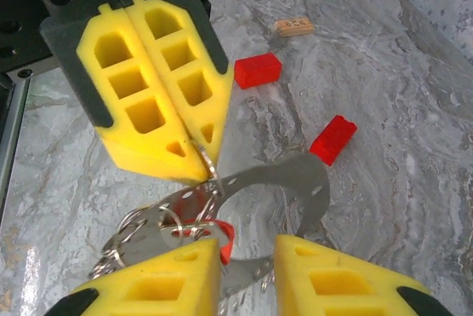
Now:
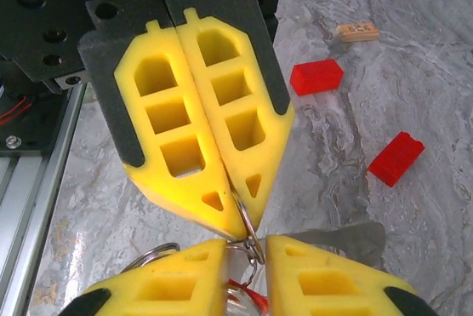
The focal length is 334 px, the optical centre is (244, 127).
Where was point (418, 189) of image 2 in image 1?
[353, 165]
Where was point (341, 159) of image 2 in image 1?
[284, 145]
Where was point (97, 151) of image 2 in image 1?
[44, 156]
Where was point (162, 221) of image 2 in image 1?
[117, 218]
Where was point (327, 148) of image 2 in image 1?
[271, 136]
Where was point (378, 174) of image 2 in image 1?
[318, 154]
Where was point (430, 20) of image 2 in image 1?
[359, 13]
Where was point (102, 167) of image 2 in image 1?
[50, 172]
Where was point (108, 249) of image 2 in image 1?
[63, 250]
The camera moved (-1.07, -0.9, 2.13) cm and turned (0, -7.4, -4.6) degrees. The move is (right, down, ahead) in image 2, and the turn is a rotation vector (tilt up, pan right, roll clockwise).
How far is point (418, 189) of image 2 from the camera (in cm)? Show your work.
In image 1: (353, 165)
Lens distortion: small
With the camera's turn undone = (353, 165) rotated by (0, 7.4, 4.6) degrees = (399, 178)
Disparity in x = 399 - 418 = -19 px
Pixels from centre = 399 - 244 = 155 px
Depth = (focal length × move right - pixels from centre × move ahead) / disparity = (334 × (-1.07) - 155 × 2.13) / (-19) = (-357.38 - 330.15) / (-19) = -687.53 / (-19) = 36.2 cm
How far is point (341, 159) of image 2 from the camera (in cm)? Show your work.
In image 1: (284, 145)
Lens distortion: small
With the camera's turn undone = (284, 145) rotated by (0, 7.4, 4.6) degrees = (327, 150)
Disparity in x = 327 - 341 = -14 px
Pixels from centre = 327 - 244 = 83 px
Depth = (focal length × move right - pixels from centre × move ahead) / disparity = (334 × (-1.07) - 83 × 2.13) / (-14) = (-357.38 - 176.79) / (-14) = -534.17 / (-14) = 38.2 cm
